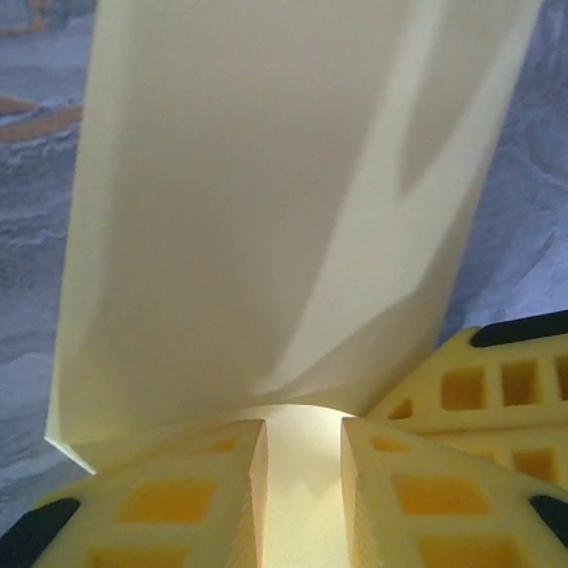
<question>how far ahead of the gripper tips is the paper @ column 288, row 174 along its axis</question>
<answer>about 0.6 in</answer>
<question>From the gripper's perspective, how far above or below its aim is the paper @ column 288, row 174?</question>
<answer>up by 1.8 in</answer>
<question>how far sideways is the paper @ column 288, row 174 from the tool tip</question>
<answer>left by 0.1 in</answer>
